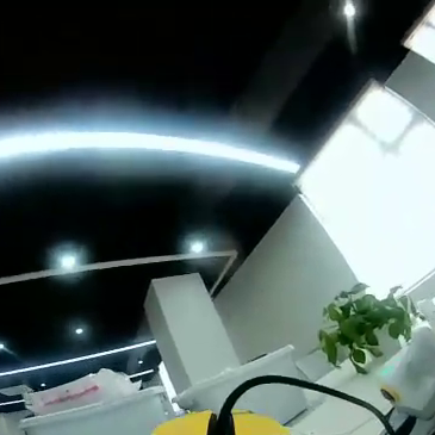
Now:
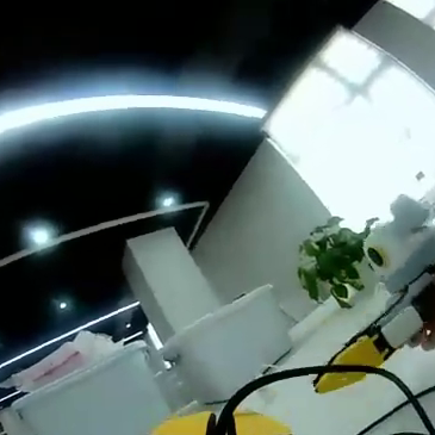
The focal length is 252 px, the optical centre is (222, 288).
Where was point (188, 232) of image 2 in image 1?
[213, 280]
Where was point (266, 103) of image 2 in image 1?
[300, 157]
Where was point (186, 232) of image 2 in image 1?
[211, 280]
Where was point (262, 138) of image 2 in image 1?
[295, 194]
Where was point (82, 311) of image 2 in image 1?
[98, 340]
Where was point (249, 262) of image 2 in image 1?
[270, 317]
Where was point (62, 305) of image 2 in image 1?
[78, 331]
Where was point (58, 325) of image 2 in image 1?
[72, 349]
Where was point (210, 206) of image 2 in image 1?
[237, 257]
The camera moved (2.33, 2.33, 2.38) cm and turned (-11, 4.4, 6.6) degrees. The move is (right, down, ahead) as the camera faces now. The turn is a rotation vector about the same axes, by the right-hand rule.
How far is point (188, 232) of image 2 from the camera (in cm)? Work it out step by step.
Same point in image 1: (213, 280)
Lens distortion: small
Corrected for the turn = (213, 280) rotated by (11, -4.4, -6.6) degrees = (189, 233)
Disparity in x = 189 - 188 = 1 px, too small to triangulate
Estimated depth ≈ 427.2 cm
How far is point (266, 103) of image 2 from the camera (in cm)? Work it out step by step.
Same point in image 1: (300, 157)
Lens distortion: too large to triangulate
Estimated depth ≈ 237.7 cm
